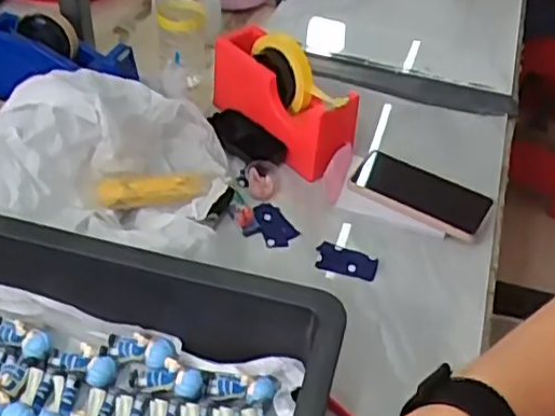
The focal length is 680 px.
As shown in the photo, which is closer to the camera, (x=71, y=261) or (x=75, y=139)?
(x=71, y=261)

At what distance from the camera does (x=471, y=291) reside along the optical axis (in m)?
0.64

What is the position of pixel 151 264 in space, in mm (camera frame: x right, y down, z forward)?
(-102, 46, 549)

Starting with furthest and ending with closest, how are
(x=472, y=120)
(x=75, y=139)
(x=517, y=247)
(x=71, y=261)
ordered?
(x=517, y=247) > (x=472, y=120) > (x=75, y=139) > (x=71, y=261)

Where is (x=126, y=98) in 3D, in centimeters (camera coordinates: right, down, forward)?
(-15.8, -11.5, 71.4)

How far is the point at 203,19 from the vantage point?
0.82 metres

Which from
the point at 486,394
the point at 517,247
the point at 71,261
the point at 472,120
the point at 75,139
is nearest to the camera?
the point at 486,394

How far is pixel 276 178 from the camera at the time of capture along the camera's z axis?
71.9 centimetres

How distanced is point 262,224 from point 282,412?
207mm

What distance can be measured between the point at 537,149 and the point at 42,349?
0.88m

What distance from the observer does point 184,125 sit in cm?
74.6

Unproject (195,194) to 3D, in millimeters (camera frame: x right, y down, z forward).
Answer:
(-85, -14, 709)

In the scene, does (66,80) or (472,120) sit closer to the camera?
(66,80)

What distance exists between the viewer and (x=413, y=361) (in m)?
0.64

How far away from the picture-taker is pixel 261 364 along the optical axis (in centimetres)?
55.8

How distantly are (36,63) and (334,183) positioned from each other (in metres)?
0.38

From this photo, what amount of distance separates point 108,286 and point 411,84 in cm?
41.5

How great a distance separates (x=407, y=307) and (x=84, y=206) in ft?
1.11

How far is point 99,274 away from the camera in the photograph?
0.56m

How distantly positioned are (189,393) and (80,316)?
0.12 meters

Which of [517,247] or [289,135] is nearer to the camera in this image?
[289,135]

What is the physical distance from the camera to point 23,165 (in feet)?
2.16

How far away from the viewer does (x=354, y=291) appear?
0.65m
